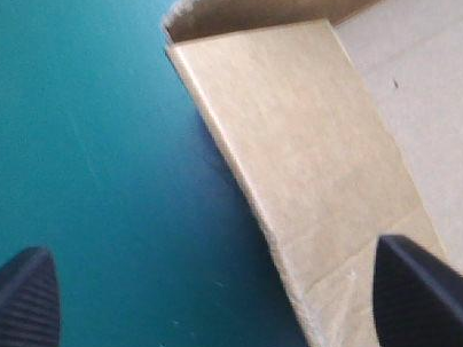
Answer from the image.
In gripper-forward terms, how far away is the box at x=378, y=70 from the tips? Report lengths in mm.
179 mm
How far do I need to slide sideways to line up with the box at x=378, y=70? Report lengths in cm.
right by 8.7 cm
